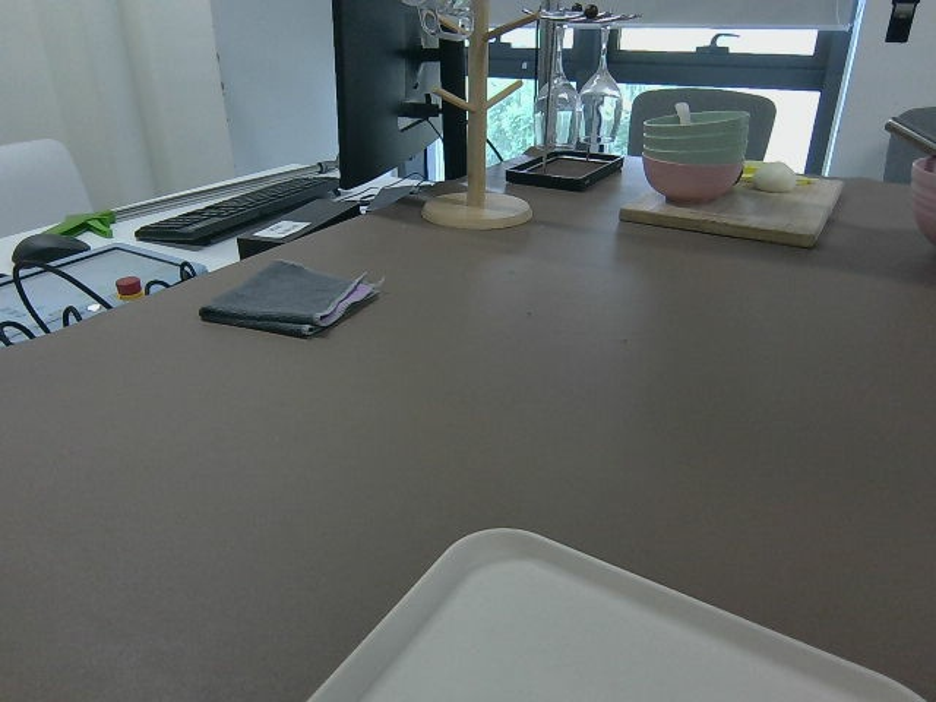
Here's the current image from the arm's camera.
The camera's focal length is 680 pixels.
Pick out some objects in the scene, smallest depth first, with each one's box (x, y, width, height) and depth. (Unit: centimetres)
white tray: [310, 529, 613, 173], 30.9 cm
gray cloth: [199, 260, 178, 76], 61.9 cm
green bowl: [644, 111, 106, 25], 84.2 cm
wooden cutting board: [620, 178, 222, 69], 84.4 cm
green bowl: [644, 130, 103, 21], 84.5 cm
green bowl: [644, 145, 102, 20], 85.2 cm
pink bowl: [642, 156, 101, 47], 87.3 cm
black computer monitor: [332, 0, 110, 189], 95.6 cm
black computer mouse: [12, 233, 79, 30], 100.9 cm
black keyboard: [135, 177, 203, 69], 111.8 cm
wine glass: [534, 25, 48, 127], 115.8 cm
wine glass: [579, 26, 45, 126], 116.1 cm
gray chair: [0, 139, 92, 98], 176.5 cm

